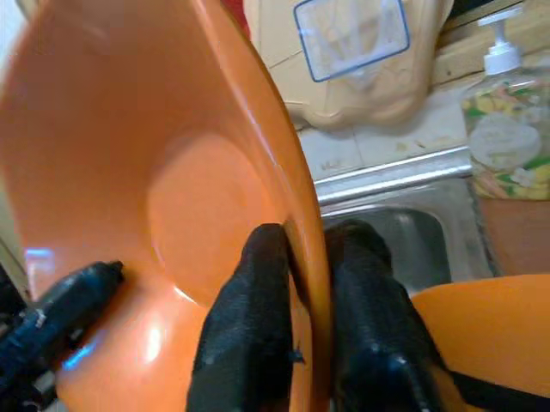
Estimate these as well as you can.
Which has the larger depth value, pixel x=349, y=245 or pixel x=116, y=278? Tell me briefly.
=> Pixel x=116, y=278 is further away.
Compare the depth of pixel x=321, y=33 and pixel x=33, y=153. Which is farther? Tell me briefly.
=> Pixel x=321, y=33, by depth.
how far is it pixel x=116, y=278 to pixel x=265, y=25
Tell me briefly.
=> Roughly 16.9 inches.
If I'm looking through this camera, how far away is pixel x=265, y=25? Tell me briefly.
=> Maybe 19.4 inches.
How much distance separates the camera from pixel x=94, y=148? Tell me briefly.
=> 7.7 inches.
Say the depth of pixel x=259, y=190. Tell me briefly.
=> That's 5.4 inches.
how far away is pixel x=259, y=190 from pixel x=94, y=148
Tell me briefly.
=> It comes to 4.5 inches.
